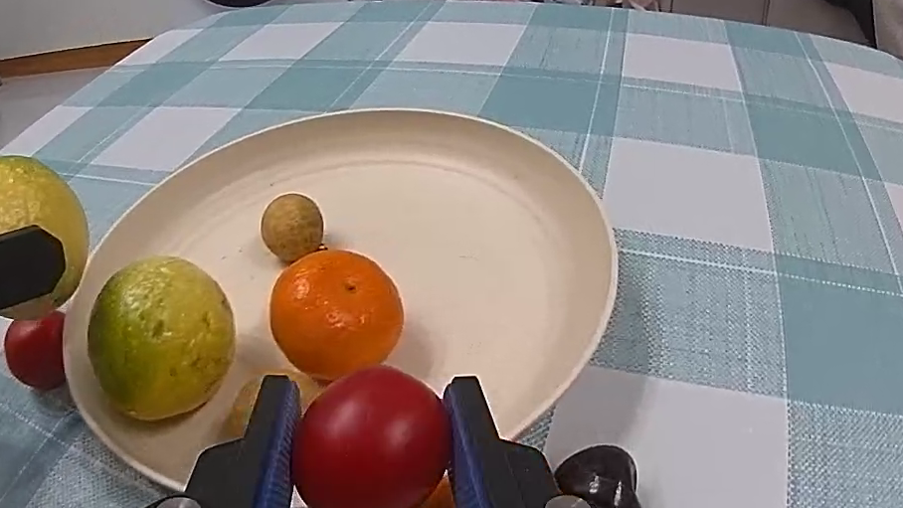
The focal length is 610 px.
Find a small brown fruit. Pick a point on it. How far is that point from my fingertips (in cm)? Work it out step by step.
Where the fingertips would meet: at (374, 416), depth ≈ 12.9 cm
Small brown fruit: at (292, 223), depth ≈ 23.7 cm
Forward = object depth - fingertip depth = 23.7 - 12.9 = 10.8 cm
Right of the fingertips ≈ -3.1 cm
Down from the fingertips ≈ -4.7 cm
Total distance = sqrt(forward^2 + right^2 + down^2) = sqrt(10.8^2 + (-3.1)^2 + (-4.7)^2) = 12.2 cm
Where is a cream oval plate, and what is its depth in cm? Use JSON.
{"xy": [497, 246], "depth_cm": 23.3}
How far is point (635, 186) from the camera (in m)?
0.254
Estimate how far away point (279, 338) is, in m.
0.185
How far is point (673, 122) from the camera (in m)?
0.295
